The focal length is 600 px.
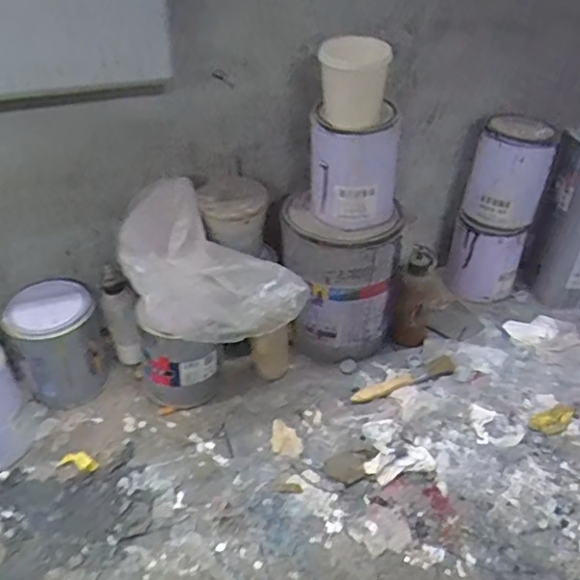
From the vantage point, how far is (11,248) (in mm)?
770

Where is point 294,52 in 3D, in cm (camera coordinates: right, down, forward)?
(0.5, -28.2, 71.5)

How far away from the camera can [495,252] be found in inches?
34.86

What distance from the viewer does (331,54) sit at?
2.024 ft

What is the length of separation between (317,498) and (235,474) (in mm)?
102

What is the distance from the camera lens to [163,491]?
692mm

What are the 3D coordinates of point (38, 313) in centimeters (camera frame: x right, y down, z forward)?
(-30.4, 2.9, 72.7)

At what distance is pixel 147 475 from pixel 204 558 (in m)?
0.125

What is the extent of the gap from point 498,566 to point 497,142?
526 mm

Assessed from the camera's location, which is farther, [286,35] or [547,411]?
[547,411]

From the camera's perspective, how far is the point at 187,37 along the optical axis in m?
0.687

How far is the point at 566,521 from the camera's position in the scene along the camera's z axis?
0.656m

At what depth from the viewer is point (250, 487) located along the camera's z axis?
69.8 cm

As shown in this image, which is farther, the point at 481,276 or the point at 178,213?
the point at 481,276

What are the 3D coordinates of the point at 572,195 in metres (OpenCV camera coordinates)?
(0.411, -0.138, 0.874)

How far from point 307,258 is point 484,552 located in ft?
1.252

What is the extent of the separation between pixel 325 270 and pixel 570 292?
41.4 centimetres

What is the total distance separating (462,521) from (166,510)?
1.075ft

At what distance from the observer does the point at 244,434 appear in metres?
0.751

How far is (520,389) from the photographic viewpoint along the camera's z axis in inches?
31.76

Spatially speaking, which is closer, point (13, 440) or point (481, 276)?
point (13, 440)

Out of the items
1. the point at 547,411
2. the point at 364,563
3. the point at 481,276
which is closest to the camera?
the point at 364,563

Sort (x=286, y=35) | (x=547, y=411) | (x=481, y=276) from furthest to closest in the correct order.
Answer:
(x=481, y=276) > (x=547, y=411) > (x=286, y=35)
